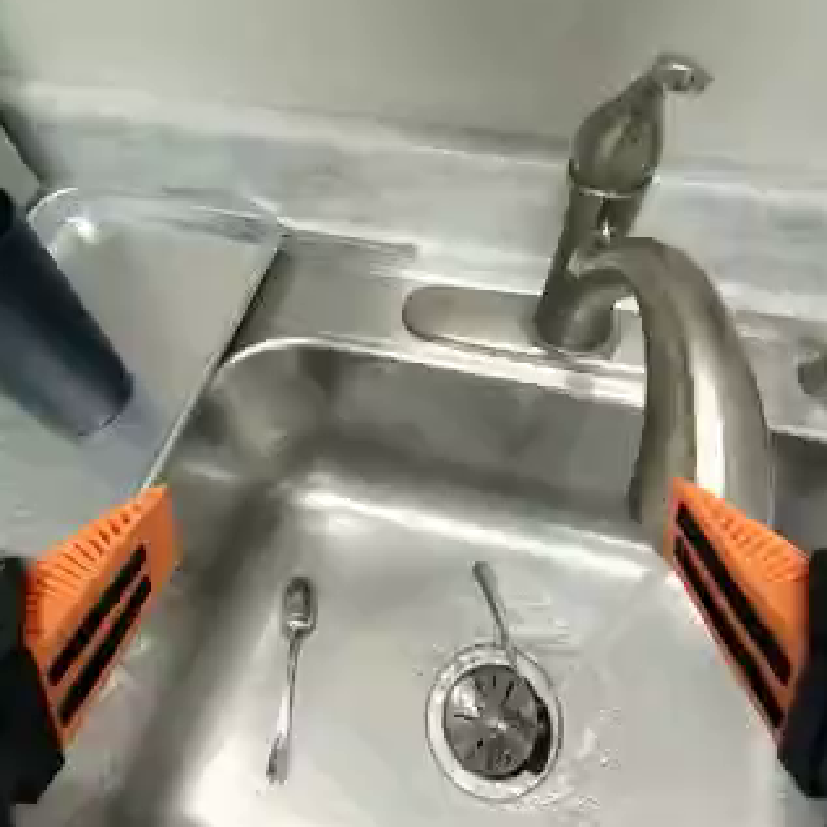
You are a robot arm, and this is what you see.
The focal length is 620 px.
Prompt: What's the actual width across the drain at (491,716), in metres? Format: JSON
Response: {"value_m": 0.107}

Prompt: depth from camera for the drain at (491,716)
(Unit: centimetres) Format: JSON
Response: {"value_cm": 52.5}

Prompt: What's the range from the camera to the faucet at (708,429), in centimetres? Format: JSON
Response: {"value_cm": 21.7}

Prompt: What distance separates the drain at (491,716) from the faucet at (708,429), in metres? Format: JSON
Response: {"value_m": 0.417}

